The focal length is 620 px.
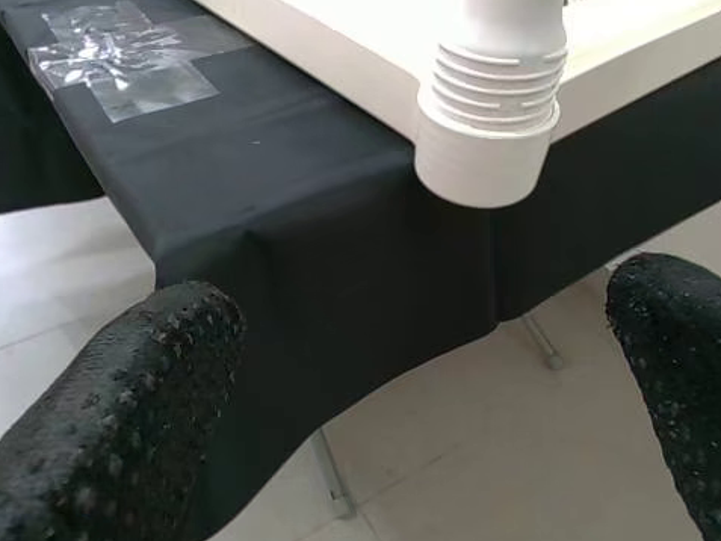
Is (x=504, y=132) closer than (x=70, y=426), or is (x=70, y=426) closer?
(x=70, y=426)

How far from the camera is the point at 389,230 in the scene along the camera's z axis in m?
0.267

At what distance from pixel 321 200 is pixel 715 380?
0.188 m

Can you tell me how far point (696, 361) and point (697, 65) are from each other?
0.326 metres

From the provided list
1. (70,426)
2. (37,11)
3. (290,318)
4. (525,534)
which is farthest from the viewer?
(525,534)

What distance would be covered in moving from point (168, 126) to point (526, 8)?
170mm

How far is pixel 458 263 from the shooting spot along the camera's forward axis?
29.5cm

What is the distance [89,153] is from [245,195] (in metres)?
0.090

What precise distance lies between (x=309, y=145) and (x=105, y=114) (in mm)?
103

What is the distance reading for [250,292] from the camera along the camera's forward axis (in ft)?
0.799

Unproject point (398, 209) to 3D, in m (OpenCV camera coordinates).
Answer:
(0.017, -0.027, 0.266)

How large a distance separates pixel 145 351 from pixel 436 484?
0.907 metres

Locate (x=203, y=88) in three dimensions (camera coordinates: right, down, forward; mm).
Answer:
(-80, -93, 313)

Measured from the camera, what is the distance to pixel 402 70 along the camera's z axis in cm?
27.2

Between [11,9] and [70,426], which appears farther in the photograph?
[11,9]

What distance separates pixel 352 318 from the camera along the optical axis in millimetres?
276

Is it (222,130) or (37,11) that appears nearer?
(222,130)

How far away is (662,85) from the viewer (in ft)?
1.071

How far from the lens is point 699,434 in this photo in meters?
0.075

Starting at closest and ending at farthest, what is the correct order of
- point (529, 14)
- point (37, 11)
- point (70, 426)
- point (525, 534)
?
point (70, 426) → point (529, 14) → point (37, 11) → point (525, 534)

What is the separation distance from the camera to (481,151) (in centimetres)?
22.8

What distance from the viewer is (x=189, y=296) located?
0.091 m

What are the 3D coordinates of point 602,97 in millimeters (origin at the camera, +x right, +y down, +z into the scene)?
(119, -85, 294)
